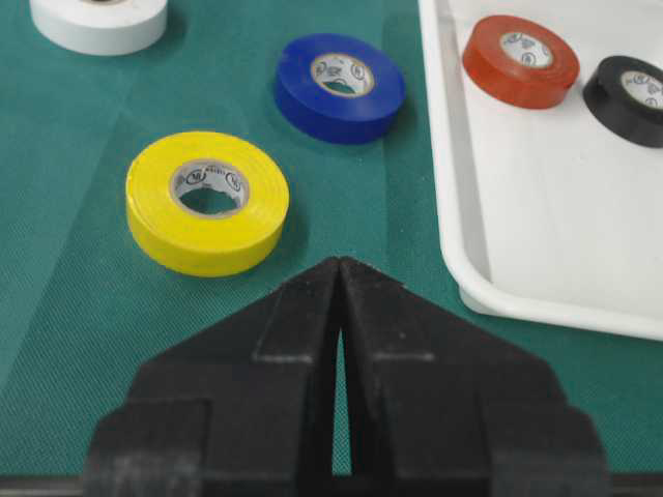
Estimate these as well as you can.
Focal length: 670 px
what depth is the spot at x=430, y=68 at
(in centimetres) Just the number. 34.5
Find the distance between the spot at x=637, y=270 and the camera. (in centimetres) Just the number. 34.9
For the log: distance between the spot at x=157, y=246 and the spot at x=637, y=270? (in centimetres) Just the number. 24.2
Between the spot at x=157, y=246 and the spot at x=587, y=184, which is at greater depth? spot at x=587, y=184
